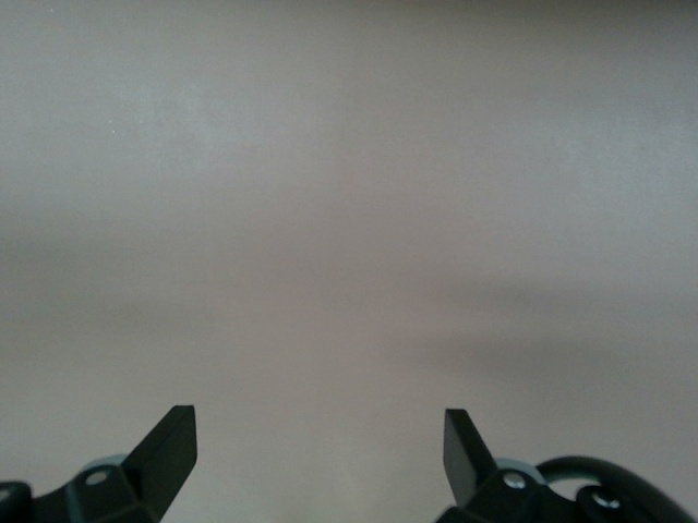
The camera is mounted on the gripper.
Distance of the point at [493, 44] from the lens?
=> Around 51.3 centimetres
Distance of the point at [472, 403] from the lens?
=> Around 60.2 centimetres
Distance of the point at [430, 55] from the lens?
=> Around 51.8 centimetres
